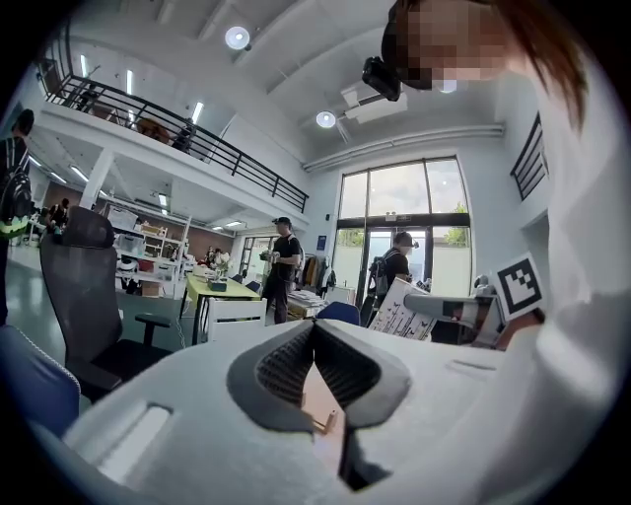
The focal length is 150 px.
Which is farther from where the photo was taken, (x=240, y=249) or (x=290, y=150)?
(x=240, y=249)

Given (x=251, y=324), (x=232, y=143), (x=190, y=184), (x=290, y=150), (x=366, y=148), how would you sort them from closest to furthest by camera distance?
(x=251, y=324) < (x=190, y=184) < (x=232, y=143) < (x=366, y=148) < (x=290, y=150)

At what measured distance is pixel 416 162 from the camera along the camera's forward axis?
342.1cm

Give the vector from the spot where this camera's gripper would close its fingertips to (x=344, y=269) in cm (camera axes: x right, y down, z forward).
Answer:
(81.8, 52.5, 401.1)

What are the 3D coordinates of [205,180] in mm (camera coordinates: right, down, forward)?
(-2225, -1409, 2460)

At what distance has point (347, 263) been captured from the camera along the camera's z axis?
4118 millimetres

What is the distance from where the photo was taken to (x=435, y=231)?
2.967m

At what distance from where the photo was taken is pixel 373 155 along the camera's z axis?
388.7cm

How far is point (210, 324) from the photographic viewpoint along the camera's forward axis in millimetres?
649

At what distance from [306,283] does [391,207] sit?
3104mm

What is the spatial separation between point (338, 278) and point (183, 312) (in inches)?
144.23

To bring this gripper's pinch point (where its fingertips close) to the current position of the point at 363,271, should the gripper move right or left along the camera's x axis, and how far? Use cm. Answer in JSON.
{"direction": "right", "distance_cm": 124.7}

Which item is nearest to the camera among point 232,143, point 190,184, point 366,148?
point 190,184

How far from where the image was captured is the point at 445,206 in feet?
9.412

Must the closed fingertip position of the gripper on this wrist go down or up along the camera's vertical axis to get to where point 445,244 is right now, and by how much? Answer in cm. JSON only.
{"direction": "up", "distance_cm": 17.2}

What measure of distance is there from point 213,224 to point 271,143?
419.3 centimetres

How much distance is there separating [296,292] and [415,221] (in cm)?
338.8

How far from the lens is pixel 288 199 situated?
15.411ft

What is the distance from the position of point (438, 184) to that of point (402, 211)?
1228 millimetres

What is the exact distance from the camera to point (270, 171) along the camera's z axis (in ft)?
12.629

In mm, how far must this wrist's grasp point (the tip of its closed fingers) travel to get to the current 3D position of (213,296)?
1439

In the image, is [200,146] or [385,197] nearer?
[200,146]

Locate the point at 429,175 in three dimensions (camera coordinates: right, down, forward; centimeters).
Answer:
(307.6, -200.5, 318.8)

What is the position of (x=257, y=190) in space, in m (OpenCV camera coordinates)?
(-1.411, -1.439, 3.390)

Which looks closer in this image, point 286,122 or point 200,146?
point 200,146

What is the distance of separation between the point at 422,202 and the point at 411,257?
145.6 centimetres

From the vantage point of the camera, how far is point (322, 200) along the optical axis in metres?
4.821
